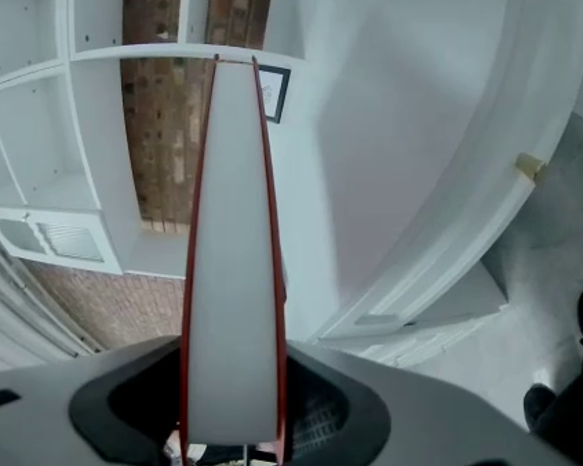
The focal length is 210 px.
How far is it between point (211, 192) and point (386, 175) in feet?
0.520

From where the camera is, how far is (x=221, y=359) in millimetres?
80

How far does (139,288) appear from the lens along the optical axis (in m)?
1.192

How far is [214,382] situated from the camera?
7.5 centimetres

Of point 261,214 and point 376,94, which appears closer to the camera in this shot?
point 261,214

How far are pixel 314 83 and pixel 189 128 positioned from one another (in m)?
0.507

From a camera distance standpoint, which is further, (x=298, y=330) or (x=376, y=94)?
(x=298, y=330)

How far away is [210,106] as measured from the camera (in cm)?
12.4

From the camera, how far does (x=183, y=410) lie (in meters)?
0.065

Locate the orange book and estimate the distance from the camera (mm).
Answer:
[233,251], 99 mm

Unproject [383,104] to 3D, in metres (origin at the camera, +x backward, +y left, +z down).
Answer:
(-0.192, -0.096, -0.125)

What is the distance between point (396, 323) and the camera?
0.310 metres

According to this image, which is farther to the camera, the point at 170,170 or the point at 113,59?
the point at 170,170

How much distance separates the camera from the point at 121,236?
0.588 metres

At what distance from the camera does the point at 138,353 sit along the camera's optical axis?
0.214ft

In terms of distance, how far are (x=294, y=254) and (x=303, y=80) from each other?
36.9cm

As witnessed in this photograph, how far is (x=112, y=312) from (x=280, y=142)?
79.30 inches

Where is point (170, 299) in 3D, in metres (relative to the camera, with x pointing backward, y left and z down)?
(-1.327, 0.880, 0.506)
